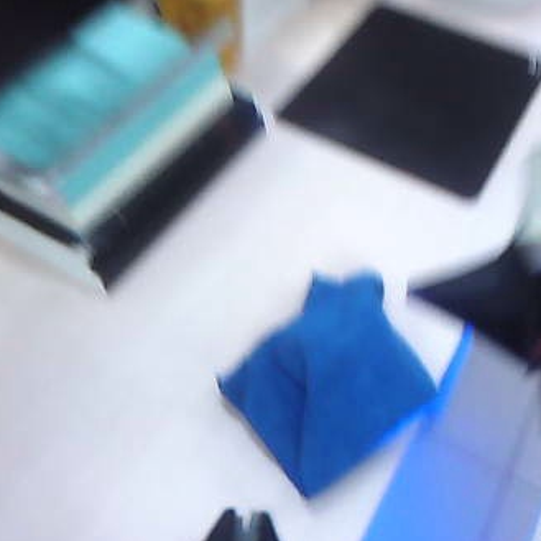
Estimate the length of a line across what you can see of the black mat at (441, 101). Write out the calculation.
Real size ≈ 26.3 cm
Opposite edges: (331, 54), (515, 132)
Size in the image = √((515 − 331)² + (132 − 54)²) = 200 px
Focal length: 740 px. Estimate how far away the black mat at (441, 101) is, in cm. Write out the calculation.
Depth = focal length × real size / size in the image = 740 × 26.3 / 200 = 97.3 cm
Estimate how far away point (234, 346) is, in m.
0.71
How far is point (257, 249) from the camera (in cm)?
78.7
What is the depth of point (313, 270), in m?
0.77
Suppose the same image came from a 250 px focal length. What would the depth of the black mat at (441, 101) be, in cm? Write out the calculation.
Depth = focal length × real size / size in the image = 250 × 26.3 / 200 = 32.9 cm
